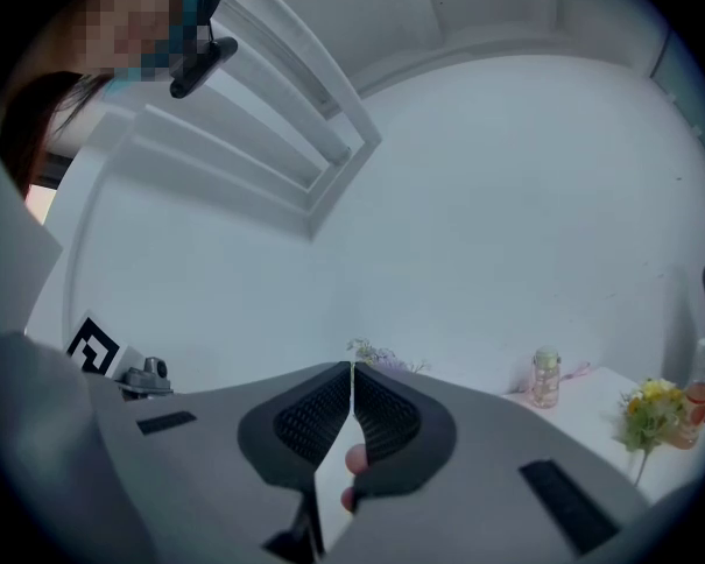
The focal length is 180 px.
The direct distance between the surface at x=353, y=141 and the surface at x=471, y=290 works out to 1014 mm.
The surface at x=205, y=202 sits 495 mm from the camera.
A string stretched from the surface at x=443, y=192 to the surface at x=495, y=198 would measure 207 mm.
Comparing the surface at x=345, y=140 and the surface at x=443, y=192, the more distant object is the surface at x=345, y=140.
